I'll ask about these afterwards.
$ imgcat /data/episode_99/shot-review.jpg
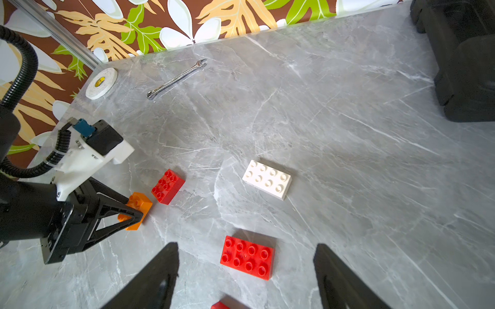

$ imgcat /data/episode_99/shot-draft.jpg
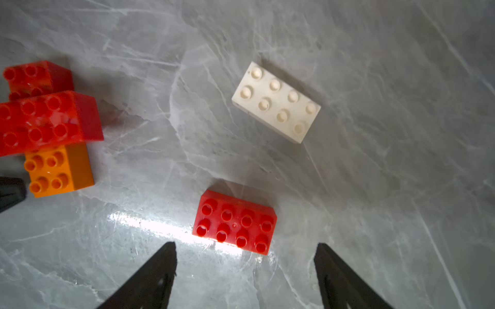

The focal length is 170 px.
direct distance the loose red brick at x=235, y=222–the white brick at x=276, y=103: 9.4 cm.
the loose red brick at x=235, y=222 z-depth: 14.0 cm.
